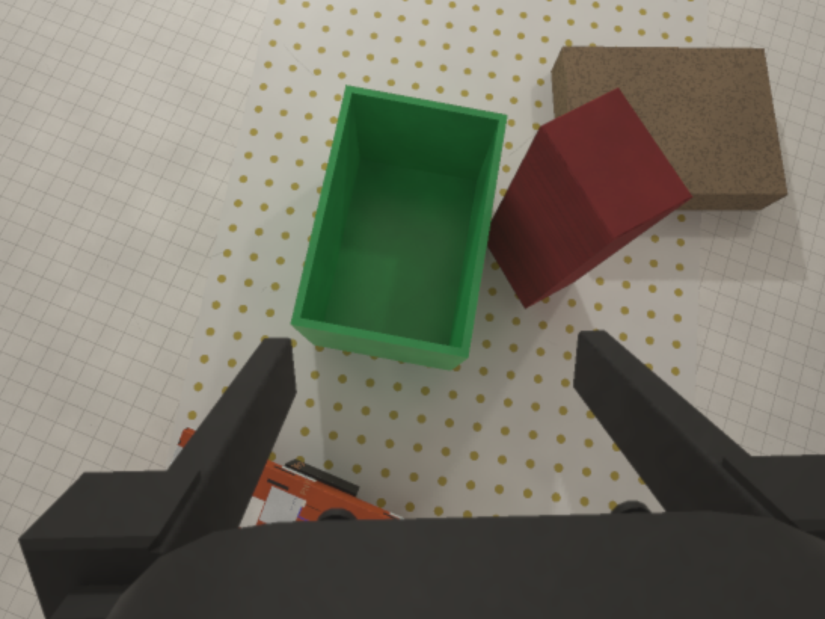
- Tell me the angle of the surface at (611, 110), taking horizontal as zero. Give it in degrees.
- 0 degrees
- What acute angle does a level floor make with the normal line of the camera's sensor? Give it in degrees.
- 78 degrees
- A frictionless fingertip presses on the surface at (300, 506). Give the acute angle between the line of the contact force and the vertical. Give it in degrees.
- 15 degrees
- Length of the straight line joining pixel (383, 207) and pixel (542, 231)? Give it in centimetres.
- 14 centimeters
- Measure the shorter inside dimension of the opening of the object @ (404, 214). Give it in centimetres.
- 9 centimeters
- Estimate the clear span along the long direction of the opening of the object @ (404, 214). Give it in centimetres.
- 14 centimeters
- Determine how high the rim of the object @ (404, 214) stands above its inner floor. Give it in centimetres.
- 8 centimeters
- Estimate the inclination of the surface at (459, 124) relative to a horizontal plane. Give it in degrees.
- 90 degrees
